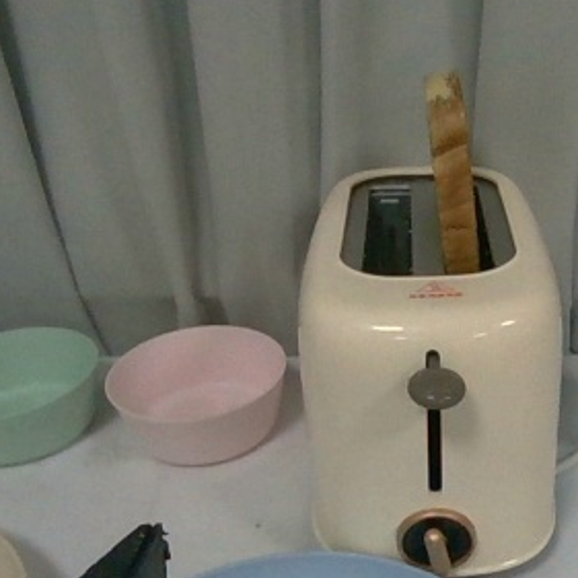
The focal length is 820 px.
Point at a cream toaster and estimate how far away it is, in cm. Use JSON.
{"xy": [430, 367], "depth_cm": 35.3}
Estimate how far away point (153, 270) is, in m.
0.589
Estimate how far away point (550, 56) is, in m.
0.474
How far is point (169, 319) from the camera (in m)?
0.614
